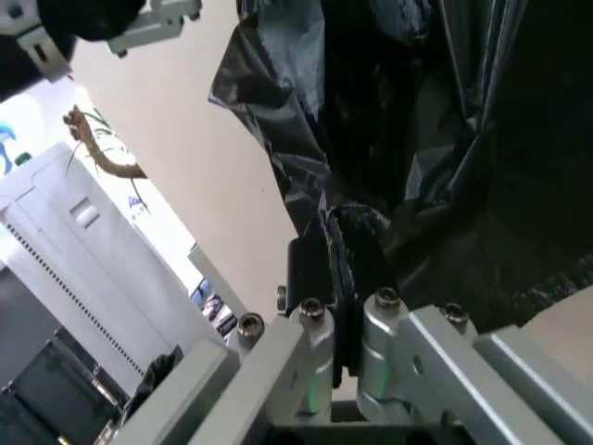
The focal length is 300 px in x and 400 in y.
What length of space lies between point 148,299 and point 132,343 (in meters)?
0.137

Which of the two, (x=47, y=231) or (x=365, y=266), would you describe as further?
(x=47, y=231)

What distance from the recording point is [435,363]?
7.1cm

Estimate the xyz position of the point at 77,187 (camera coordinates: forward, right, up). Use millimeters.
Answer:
(1172, -853, 103)

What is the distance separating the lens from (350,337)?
0.102 m

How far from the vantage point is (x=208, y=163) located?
57.3cm

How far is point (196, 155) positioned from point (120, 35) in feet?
1.414

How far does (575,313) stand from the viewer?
0.374m

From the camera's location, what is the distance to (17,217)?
1.037m

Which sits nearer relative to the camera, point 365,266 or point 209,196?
point 365,266

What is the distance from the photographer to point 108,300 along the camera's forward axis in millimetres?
1157

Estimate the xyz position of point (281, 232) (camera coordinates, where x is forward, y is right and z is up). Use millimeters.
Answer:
(568, -26, -13)

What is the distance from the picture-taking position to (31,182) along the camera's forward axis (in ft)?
3.566

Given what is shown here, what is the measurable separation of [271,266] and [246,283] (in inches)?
4.34

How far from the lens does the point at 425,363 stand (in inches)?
2.95

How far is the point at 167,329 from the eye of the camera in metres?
1.262

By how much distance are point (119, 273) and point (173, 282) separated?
0.712 feet

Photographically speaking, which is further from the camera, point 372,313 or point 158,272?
point 158,272

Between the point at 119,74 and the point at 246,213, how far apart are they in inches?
12.12

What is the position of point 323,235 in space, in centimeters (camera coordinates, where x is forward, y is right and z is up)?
(12.7, 1.2, -0.4)

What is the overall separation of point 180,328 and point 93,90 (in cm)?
86.2

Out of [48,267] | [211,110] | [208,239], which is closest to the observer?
[211,110]

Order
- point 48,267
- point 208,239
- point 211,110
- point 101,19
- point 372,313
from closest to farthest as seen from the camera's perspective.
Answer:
point 372,313 → point 101,19 → point 211,110 → point 208,239 → point 48,267
